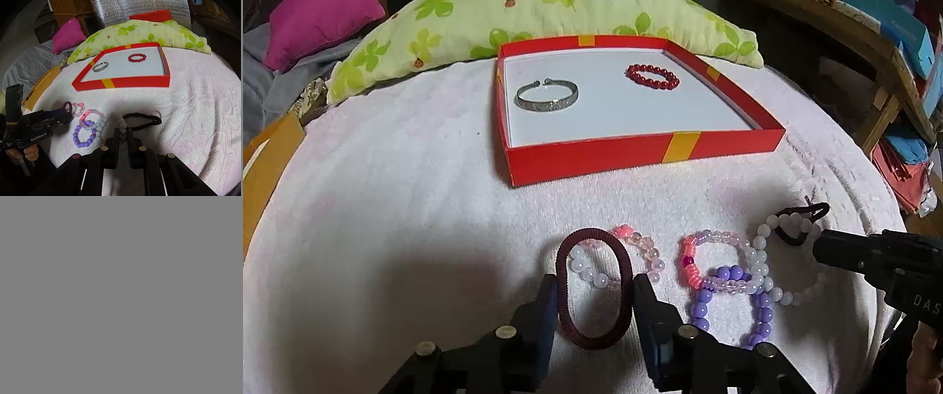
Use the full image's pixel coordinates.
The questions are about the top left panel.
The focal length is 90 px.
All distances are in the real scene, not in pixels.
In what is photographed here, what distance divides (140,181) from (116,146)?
7.6 cm

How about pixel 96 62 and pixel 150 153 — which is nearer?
pixel 150 153

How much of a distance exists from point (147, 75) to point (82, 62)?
0.426 meters

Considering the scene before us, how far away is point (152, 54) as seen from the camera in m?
0.281

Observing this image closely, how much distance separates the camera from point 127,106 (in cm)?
17.6

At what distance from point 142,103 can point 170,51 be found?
0.981 feet

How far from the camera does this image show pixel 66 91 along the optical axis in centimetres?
28.9

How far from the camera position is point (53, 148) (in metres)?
0.165

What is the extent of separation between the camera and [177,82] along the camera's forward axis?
0.181 meters

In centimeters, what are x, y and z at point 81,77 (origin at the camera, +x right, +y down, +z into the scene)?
(-13.8, -9.8, 28.4)

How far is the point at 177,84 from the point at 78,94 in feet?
0.876

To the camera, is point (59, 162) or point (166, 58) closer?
point (59, 162)

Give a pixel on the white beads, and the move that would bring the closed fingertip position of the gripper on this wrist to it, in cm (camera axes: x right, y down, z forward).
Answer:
(123, 126), offset (0.0, -0.9, -0.2)

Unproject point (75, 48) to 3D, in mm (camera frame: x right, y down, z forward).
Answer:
(-412, -507, 625)

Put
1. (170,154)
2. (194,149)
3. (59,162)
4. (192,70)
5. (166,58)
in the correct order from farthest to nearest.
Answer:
1. (166,58)
2. (192,70)
3. (59,162)
4. (194,149)
5. (170,154)

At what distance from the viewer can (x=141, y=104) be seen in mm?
170

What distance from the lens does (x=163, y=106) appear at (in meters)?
0.154

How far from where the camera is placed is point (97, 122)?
0.170 metres
